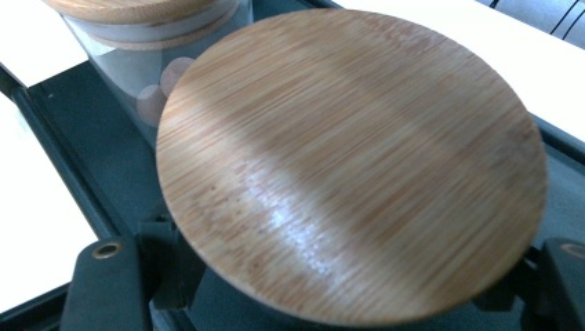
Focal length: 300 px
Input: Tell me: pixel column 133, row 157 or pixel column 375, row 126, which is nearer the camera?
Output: pixel column 375, row 126
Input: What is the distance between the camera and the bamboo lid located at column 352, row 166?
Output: approximately 4.6 centimetres
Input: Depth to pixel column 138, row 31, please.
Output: approximately 8.4 centimetres
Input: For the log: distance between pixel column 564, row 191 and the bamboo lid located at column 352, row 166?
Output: approximately 16.3 centimetres
